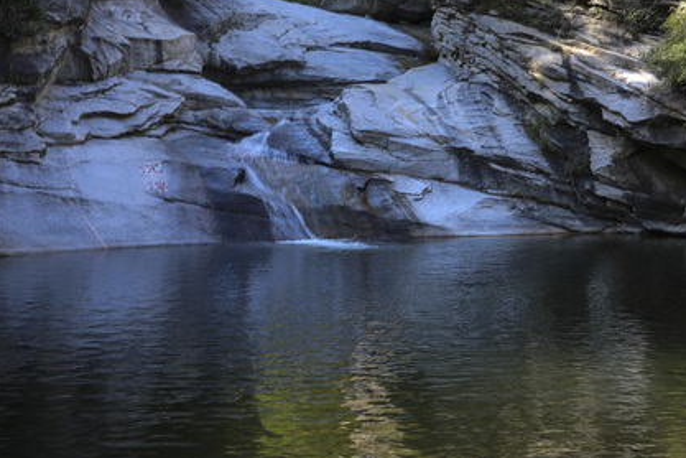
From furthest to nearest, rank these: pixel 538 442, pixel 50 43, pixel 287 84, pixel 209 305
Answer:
pixel 287 84 > pixel 50 43 > pixel 209 305 > pixel 538 442

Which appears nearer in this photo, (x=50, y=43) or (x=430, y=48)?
(x=50, y=43)

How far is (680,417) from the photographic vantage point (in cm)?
1337

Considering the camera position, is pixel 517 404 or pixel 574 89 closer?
pixel 517 404

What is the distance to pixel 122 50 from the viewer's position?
41.5m

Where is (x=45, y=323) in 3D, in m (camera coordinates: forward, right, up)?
(21.63, -5.57, -1.80)

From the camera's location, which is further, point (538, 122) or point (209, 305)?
point (538, 122)

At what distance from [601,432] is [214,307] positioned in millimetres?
11899

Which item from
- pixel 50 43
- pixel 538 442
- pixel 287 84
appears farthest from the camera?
pixel 287 84

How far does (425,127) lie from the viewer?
138 ft

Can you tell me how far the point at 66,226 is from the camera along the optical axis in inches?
1469

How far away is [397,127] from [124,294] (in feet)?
60.5

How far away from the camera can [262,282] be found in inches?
1077

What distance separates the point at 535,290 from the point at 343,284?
15.8ft

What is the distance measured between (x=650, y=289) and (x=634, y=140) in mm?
15283

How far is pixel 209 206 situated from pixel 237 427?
2657cm

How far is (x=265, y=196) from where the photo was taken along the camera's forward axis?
40235 mm

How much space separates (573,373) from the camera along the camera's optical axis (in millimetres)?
16167

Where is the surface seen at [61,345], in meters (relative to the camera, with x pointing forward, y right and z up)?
(19.41, -4.73, -1.99)

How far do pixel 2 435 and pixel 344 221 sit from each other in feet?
87.9

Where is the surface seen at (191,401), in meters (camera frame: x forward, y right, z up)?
(15.18, -2.01, -2.34)

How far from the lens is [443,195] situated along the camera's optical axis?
41.1 m

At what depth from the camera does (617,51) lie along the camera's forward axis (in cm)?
3922
